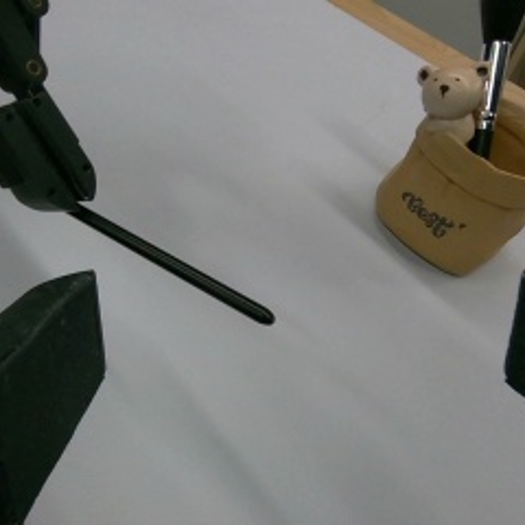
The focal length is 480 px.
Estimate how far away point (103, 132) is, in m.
0.322
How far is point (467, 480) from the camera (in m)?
0.206
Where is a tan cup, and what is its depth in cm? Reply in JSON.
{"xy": [458, 202], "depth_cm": 24.5}
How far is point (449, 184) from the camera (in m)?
0.244
